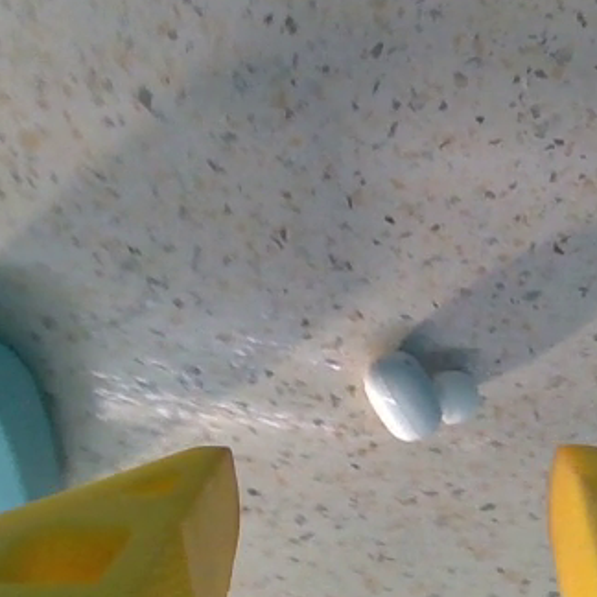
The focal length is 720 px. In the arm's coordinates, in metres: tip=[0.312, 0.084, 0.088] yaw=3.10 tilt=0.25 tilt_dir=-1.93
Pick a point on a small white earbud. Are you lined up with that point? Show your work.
Small white earbud: at (413, 402)
Spot straight below the gripper: (364, 291)
Error right in the image ≈ 0.010 m
Error up in the image ≈ -0.023 m
Image right, in the arm's axes = (cos(yaw), sin(yaw)) = (cos(3.10), sin(3.10)) = (-0.999, 0.042)
Image up, in the arm's axes = (-sin(yaw), cos(yaw)) = (-0.042, -0.999)
Move = error right × image right + error up × image up = 0.010 × (-0.999, 0.042) + (-0.023) × (-0.042, -0.999) = (-0.009, 0.023) m
Target = tip + move = (0.312, 0.084) + (-0.009, 0.023) = (0.303, 0.107) m
Length of the move = √((-0.009)² + 0.023²) = 0.025 m
Lined up (within 0.02 m)? 0.025 ≥ 0.02, so no
